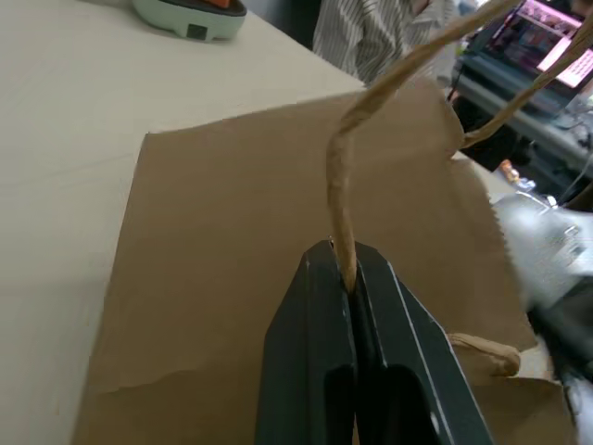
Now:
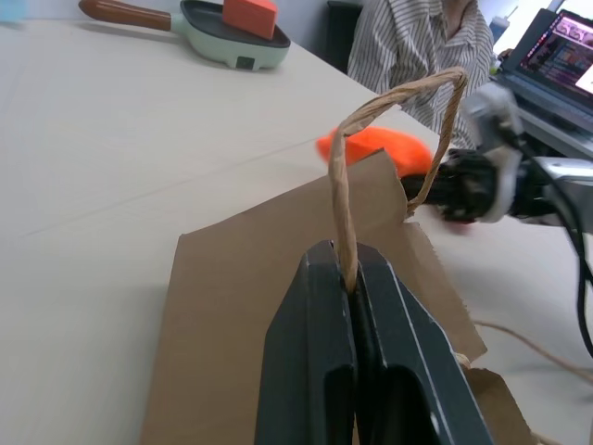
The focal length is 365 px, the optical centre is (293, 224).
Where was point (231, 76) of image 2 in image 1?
[180, 45]
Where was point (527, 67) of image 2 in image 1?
[493, 48]
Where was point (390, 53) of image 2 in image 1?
[356, 28]
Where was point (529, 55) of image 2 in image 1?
[495, 36]
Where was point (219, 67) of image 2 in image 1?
[166, 35]
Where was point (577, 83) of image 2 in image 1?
[539, 66]
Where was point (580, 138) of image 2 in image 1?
[541, 120]
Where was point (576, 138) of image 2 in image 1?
[538, 120]
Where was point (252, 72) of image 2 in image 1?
[205, 43]
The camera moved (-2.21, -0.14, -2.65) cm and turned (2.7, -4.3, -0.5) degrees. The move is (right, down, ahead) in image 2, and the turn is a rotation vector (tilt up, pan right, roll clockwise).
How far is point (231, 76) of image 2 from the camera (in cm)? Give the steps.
Same point in image 1: (180, 45)
Lens distortion: small
Corrected for the turn = (180, 45) rotated by (-2.7, 4.3, 0.5) degrees = (213, 68)
Parallax in x = 213 − 231 = -18 px
Pixels from centre = 213 − 293 = -80 px
Depth = (focal length × move right − pixels from centre × move ahead) / parallax = (365 × (-2.21) − (-80) × (-2.65)) / (-18) = (-806.65 − 212) / (-18) = -1018.65 / (-18) = 56.6 cm
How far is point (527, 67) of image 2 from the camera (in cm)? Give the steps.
Same point in image 1: (493, 48)
Lens distortion: too large to triangulate
Estimated depth ≈ 127.3 cm
